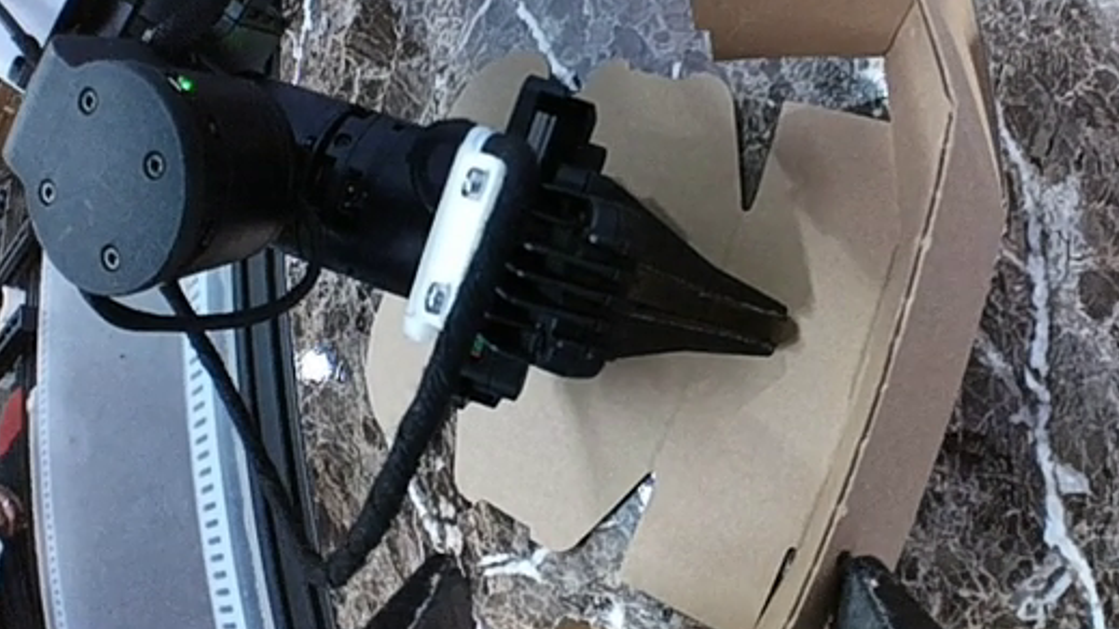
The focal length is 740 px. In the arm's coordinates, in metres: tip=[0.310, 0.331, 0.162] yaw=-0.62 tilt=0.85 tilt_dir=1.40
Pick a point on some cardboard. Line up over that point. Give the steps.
Cardboard: at (794, 455)
Going straight down, the gripper lands at: (864, 498)
Gap right in the picture ≈ -0.024 m
Gap up in the picture ≈ 0.015 m
Picture right, in the arm's axes = (cos(yaw), sin(yaw)) = (cos(-0.62), sin(-0.62)) = (0.814, -0.581)
Picture up, in the arm's axes = (-sin(yaw), cos(yaw)) = (0.581, 0.814)
Move = gap right · picture right + gap up · picture up = -0.024 · (0.814, -0.581) + 0.015 · (0.581, 0.814) = (-0.011, 0.026) m
New position = tip + move = (0.310, 0.331) + (-0.011, 0.026) = (0.299, 0.357) m
Length of the move = √((-0.011)² + 0.026²) = 0.028 m
Lined up to begin with (within 0.02 m)? 0.028 ≥ 0.02, so no
